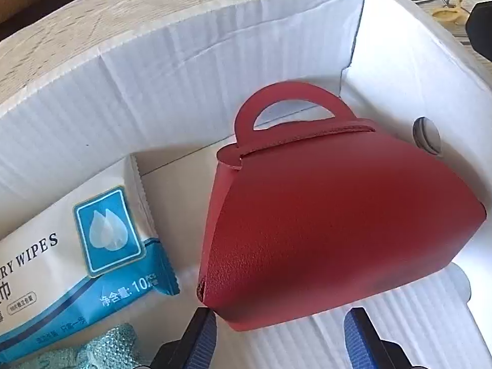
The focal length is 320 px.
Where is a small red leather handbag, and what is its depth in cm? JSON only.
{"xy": [326, 214], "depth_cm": 11.1}
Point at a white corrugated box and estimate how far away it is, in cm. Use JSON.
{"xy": [158, 91], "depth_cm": 13.9}
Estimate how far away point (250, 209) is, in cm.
11.4
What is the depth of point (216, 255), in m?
0.109
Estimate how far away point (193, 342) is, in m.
0.089
